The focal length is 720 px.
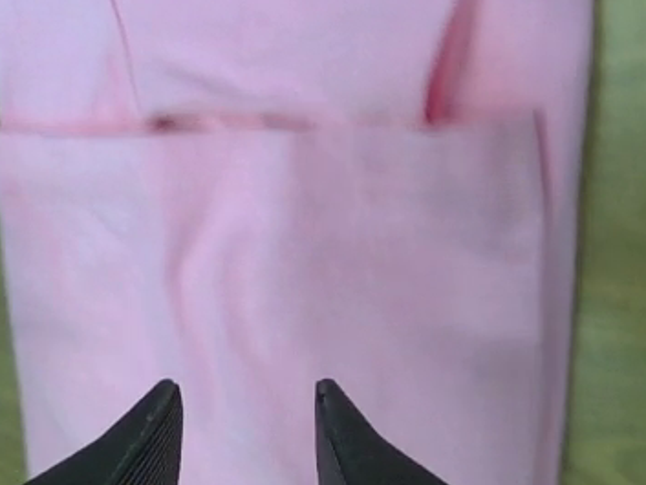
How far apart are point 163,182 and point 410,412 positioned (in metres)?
0.118

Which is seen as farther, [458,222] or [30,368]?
[30,368]

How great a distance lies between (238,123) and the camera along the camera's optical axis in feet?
0.776

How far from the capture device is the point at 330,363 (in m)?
0.235

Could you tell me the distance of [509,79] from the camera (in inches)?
7.39

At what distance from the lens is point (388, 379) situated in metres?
0.225

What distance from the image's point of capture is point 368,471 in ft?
0.308

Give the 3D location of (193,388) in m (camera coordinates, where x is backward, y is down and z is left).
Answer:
(-0.269, 0.056, 0.050)

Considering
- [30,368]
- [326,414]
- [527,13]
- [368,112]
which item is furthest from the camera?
[30,368]

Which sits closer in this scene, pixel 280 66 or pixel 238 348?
pixel 280 66

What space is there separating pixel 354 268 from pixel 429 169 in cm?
4.0

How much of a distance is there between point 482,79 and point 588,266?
0.055m

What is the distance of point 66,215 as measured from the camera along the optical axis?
11.47 inches

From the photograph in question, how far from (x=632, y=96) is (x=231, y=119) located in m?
0.120

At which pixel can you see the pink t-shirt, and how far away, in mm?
[288,224], 234 mm

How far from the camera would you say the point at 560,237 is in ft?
0.618

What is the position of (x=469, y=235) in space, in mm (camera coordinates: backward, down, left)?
(-201, -2, -40)

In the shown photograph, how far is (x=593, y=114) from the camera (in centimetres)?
18.1
